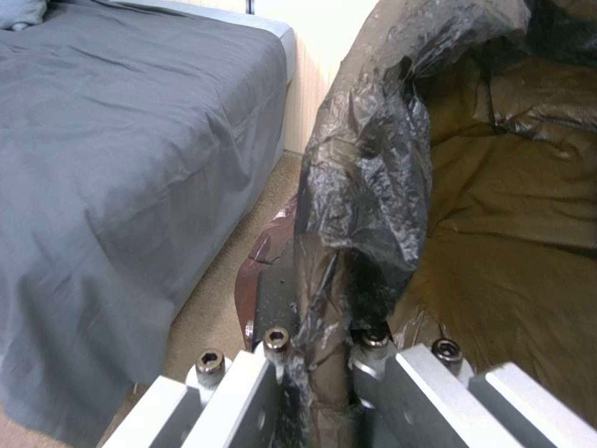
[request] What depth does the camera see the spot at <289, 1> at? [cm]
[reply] ~85.5 centimetres
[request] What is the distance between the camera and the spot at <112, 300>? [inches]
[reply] ~14.1 inches
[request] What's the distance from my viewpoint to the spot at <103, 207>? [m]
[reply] ~0.368 metres
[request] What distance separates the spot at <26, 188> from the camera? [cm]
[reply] ~36.0 centimetres
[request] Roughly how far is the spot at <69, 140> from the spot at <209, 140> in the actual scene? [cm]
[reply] ~18.8 centimetres
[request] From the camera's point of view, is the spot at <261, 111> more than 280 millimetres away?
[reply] yes
